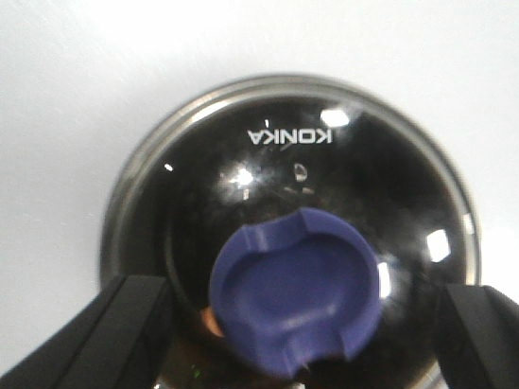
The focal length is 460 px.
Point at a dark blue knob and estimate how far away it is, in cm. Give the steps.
Location: (295, 286)
Edges: (217, 316), (376, 267)
Size in pixels = sqrt((376 - 217)^2 + (316 - 267)^2) = 166 px
Real size: about 6.1 cm
Depth = focal length * real size / size in pixels = 460 * 6.1 / 166 = 16.9 cm
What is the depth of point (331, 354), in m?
0.17
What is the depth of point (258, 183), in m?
0.21
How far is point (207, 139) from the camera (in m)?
0.21
